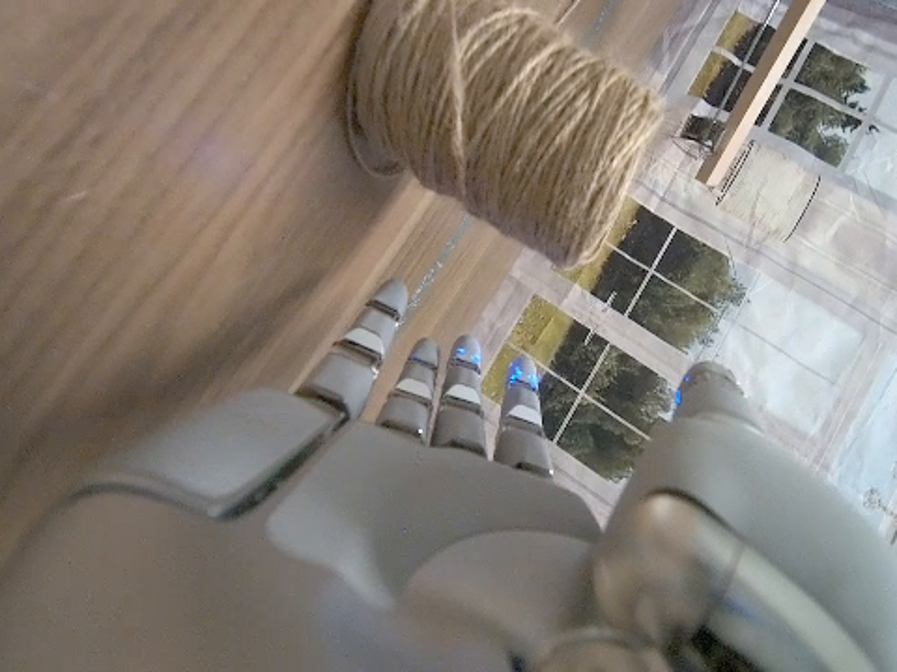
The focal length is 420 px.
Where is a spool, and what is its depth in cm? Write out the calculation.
Pixel: (501, 116)
Endpoints: (358, 42), (631, 181)
Size in pixels = √((631 - 358)² + (181 - 42)²) = 306 px
Real size ≈ 10.3 cm
Distance = focal length · real size / size in pixels = 420 · 10.3 / 306 = 14.1 cm
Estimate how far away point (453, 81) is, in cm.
13.4
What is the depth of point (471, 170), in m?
0.145
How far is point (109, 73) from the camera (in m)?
0.092
